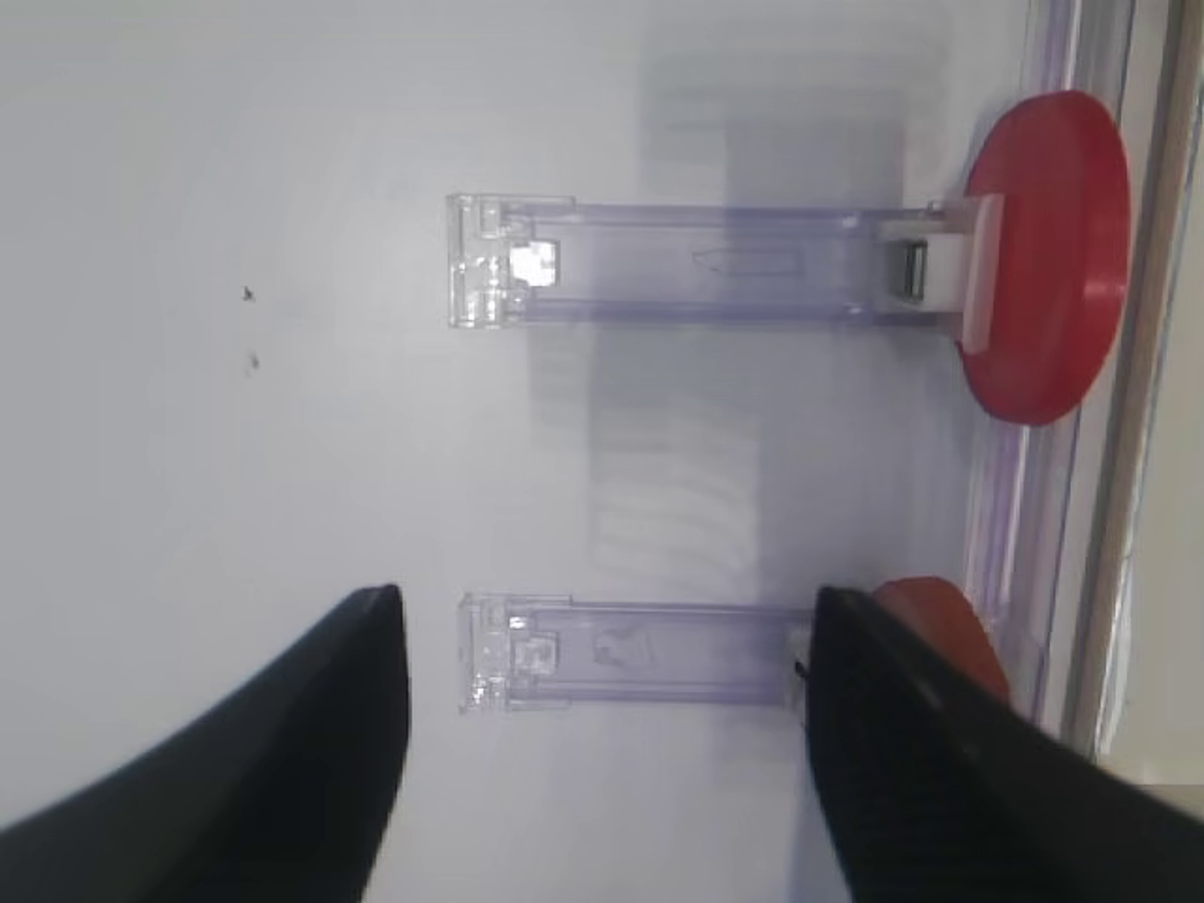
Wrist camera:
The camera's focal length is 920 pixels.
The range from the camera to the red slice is 21 cm.
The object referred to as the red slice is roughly 8 cm long.
